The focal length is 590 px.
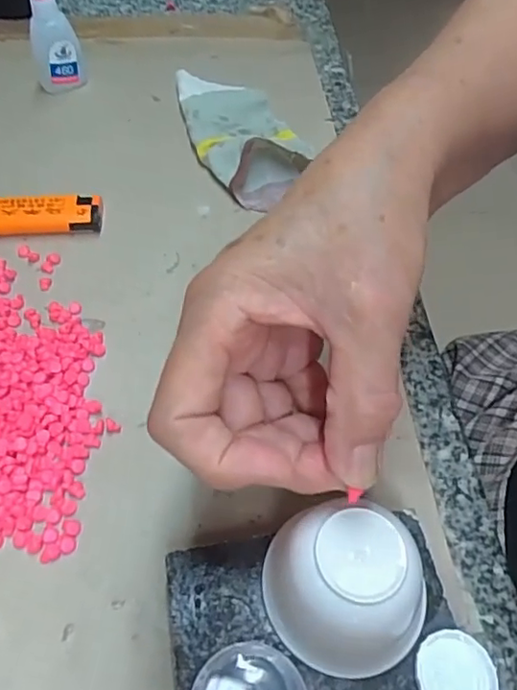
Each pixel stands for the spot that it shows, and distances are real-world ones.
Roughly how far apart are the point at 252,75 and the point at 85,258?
22.1cm

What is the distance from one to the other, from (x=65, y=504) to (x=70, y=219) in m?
0.166

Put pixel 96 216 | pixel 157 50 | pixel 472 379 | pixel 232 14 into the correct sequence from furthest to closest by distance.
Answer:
pixel 232 14 → pixel 157 50 → pixel 472 379 → pixel 96 216

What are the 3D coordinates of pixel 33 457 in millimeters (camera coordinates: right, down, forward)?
(-97, 48, 255)

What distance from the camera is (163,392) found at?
177 millimetres

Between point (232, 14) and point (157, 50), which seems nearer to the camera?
point (157, 50)

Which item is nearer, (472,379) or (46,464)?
(46,464)

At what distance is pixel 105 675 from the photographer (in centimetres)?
21.2

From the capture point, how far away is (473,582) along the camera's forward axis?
0.802ft

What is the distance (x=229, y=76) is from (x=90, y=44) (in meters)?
0.128

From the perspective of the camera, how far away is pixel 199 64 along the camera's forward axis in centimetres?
45.0

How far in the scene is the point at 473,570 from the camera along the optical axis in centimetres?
24.7

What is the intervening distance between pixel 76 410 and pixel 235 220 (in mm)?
151

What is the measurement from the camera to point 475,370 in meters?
0.388

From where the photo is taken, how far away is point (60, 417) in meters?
0.265

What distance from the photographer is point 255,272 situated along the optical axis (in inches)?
7.01

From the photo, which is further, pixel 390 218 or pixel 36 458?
pixel 36 458

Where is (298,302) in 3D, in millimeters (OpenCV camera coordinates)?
(12, -13, 180)

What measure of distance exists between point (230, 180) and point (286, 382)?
0.182 m

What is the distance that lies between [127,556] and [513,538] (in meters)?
0.177

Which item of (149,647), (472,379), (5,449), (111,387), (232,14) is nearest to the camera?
(149,647)

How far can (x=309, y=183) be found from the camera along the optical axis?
0.188 meters

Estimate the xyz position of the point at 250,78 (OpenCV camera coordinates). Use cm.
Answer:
(-0.6, -20.6, 44.3)
